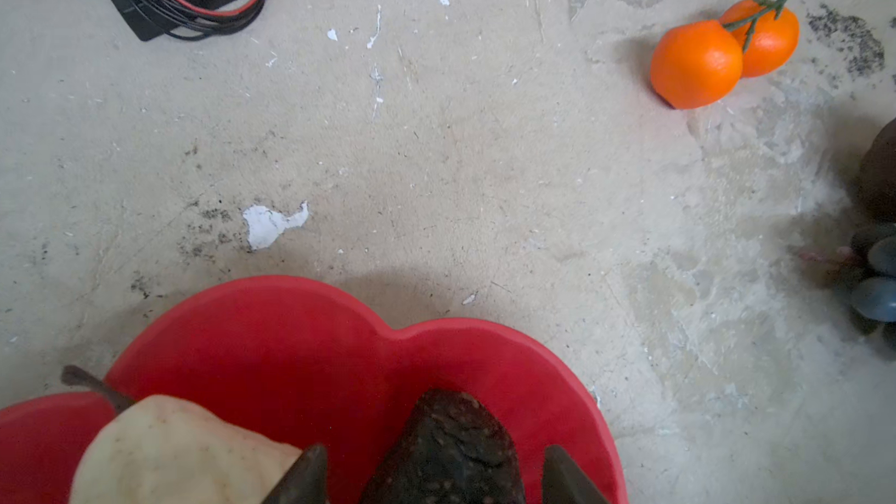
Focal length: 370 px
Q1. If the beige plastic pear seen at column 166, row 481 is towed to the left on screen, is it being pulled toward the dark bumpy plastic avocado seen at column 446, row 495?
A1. no

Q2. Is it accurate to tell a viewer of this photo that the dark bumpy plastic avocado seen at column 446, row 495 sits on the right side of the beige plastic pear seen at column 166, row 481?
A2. yes

